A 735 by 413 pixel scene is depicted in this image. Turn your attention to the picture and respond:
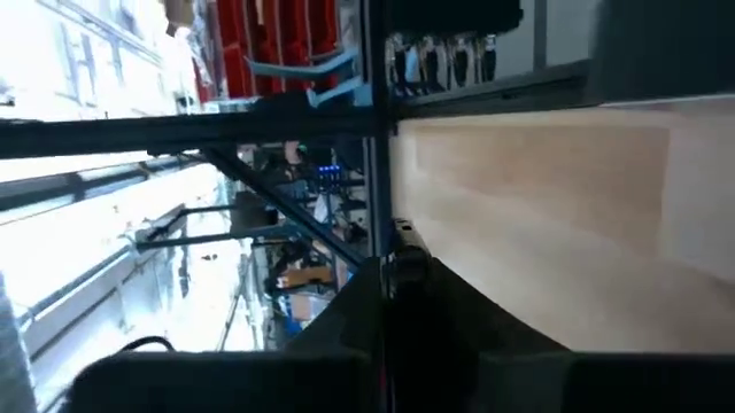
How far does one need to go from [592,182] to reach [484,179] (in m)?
0.10

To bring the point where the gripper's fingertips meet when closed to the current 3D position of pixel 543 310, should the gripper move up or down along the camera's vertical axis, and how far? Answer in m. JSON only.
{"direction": "down", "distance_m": 0.037}

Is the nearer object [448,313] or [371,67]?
[448,313]

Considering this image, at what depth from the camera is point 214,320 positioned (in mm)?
4593

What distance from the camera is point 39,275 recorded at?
2.75m

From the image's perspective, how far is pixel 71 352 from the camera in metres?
3.11

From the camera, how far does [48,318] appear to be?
290.1 centimetres

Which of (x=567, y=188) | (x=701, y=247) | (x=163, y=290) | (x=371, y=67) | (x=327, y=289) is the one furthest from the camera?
(x=163, y=290)

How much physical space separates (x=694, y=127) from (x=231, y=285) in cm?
495.7

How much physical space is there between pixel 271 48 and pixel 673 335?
140.34 inches

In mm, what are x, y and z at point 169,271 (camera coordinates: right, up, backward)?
(-2440, -753, -4496)

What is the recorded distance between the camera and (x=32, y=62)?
296.9 cm

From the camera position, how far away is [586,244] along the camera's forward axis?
0.550ft

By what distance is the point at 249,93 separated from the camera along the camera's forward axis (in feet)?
11.11

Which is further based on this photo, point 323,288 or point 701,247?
point 323,288

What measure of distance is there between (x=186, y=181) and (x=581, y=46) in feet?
14.38

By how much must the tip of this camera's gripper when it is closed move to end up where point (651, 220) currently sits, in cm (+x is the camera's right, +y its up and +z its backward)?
(9.2, 1.5, -2.5)

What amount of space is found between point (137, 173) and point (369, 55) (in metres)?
3.53

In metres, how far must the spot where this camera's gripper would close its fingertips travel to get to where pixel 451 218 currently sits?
0.22

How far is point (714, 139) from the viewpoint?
0.11 m

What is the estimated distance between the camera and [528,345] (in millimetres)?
60

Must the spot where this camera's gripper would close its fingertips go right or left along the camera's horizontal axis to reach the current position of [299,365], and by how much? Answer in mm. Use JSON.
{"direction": "left", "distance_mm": 17}

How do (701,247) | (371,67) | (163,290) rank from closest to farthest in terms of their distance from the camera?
(701,247)
(371,67)
(163,290)

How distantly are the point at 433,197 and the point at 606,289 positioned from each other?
0.694ft

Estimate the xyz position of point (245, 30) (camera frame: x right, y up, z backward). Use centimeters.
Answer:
(-108.4, 155.4, -320.6)

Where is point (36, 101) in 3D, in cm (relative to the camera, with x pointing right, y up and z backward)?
(-269.2, 87.1, -296.9)

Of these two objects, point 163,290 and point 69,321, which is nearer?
point 69,321
